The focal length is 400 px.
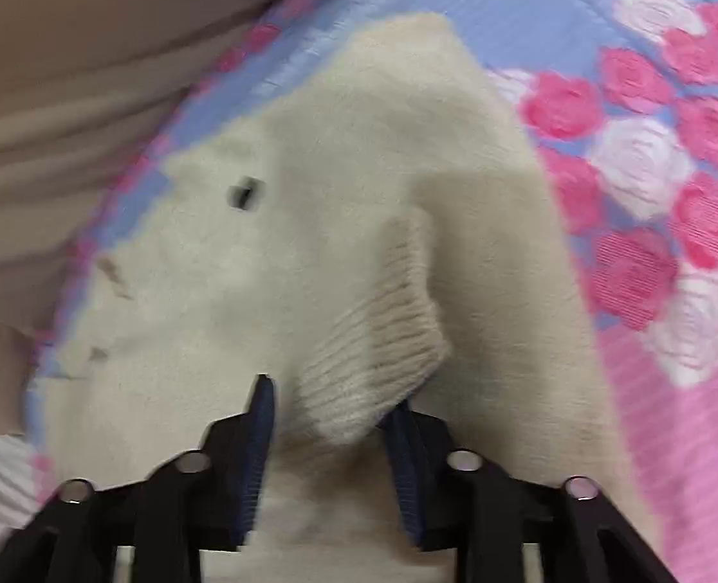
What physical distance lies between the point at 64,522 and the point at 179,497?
2.5 centimetres

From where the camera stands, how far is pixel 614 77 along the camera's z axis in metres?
0.118

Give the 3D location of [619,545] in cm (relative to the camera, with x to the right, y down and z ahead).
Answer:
(5.3, 5.0, 5.3)

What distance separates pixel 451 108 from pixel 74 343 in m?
0.349

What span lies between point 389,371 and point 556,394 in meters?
0.044

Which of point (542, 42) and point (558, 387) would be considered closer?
point (558, 387)

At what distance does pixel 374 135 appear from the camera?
133mm

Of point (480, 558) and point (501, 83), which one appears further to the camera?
point (501, 83)

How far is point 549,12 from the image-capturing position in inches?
5.11

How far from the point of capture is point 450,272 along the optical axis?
11.1cm

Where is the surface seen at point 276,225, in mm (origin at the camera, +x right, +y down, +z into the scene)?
(-33, -27, 157)

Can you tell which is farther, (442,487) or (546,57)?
(546,57)

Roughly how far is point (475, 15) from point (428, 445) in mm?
183

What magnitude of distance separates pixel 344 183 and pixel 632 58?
0.438 ft

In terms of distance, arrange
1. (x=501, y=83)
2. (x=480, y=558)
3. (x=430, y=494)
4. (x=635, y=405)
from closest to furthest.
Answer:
1. (x=480, y=558)
2. (x=430, y=494)
3. (x=635, y=405)
4. (x=501, y=83)

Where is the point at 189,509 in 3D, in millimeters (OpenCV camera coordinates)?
(-32, 42, 62)

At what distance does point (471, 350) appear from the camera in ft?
0.347

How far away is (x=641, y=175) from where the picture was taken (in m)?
0.112

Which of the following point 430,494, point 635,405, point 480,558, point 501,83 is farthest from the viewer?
point 501,83

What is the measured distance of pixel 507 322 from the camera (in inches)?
3.94

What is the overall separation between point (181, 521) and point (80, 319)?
0.317 meters

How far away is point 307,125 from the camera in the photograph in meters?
0.147

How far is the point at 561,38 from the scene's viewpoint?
129mm
